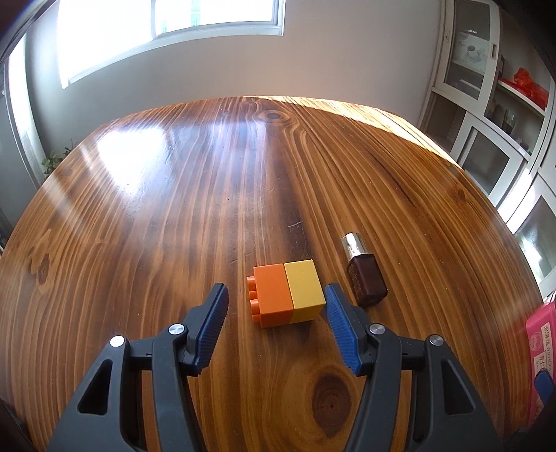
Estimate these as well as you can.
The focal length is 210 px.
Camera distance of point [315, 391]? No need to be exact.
11 centimeters, roughly.

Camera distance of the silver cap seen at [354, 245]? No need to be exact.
16 centimeters, roughly.

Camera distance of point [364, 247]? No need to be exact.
16 centimeters, roughly.

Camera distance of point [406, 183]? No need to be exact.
26 centimeters, roughly.

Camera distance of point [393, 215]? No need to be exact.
22 centimeters, roughly.

